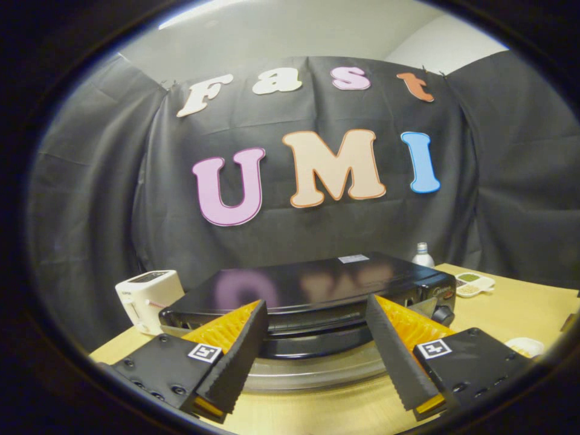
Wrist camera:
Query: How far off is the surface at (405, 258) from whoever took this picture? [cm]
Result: 66.7
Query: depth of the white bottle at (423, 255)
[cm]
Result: 38.6
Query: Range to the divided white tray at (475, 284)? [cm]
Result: 33.2
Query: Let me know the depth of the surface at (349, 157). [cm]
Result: 67.3
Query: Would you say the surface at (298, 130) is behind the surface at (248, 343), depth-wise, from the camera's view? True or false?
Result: true
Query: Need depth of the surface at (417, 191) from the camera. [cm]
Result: 66.8
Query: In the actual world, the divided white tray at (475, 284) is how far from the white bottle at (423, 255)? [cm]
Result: 22.5
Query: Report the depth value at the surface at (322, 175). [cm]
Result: 67.5
